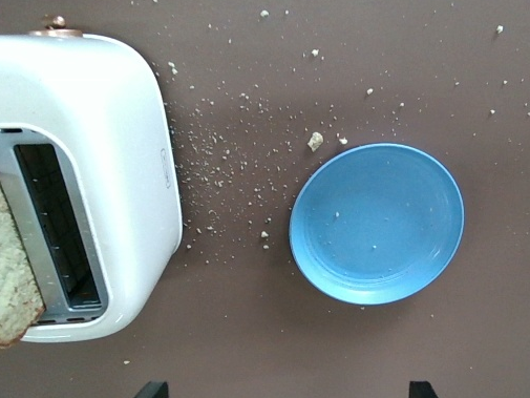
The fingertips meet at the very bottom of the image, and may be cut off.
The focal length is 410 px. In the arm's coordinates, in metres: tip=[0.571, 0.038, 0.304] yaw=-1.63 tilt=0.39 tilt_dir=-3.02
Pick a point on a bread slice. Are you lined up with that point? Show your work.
Bread slice: at (11, 305)
Spot straight below the gripper: (285, 166)
Offset right in the image: about -0.189 m
Offset up in the image: about -0.031 m
Image right, in the arm's axes = (cos(yaw), sin(yaw)) = (cos(-1.63), sin(-1.63)) = (-0.059, -0.998)
Image up, in the arm's axes = (-sin(yaw), cos(yaw)) = (0.998, -0.059)
Move = offset right * image right + offset up * image up = -0.189 * (-0.059, -0.998) + (-0.031) * (0.998, -0.059) = (-0.020, 0.190) m
Goal = tip + move = (0.571, 0.038) + (-0.020, 0.190) = (0.551, 0.228) m
Distance to move = sqrt((-0.020)^2 + 0.190^2) = 0.191 m
Lined up (within 0.02 m)? 0.191 >= 0.02, so no
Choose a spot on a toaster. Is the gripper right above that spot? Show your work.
Toaster: at (73, 132)
Spot straight below the gripper: (285, 166)
Offset right in the image: about -0.131 m
Offset up in the image: about 0.076 m
Image right, in the arm's axes = (cos(yaw), sin(yaw)) = (cos(-1.63), sin(-1.63)) = (-0.059, -0.998)
Image up, in the arm's axes = (-sin(yaw), cos(yaw)) = (0.998, -0.059)
Move = offset right * image right + offset up * image up = -0.131 * (-0.059, -0.998) + 0.076 * (0.998, -0.059) = (0.084, 0.126) m
Goal = tip + move = (0.571, 0.038) + (0.084, 0.126) = (0.655, 0.164) m
Distance to move = sqrt(0.084^2 + 0.126^2) = 0.151 m
Lined up (within 0.02 m)? 0.151 >= 0.02, so no
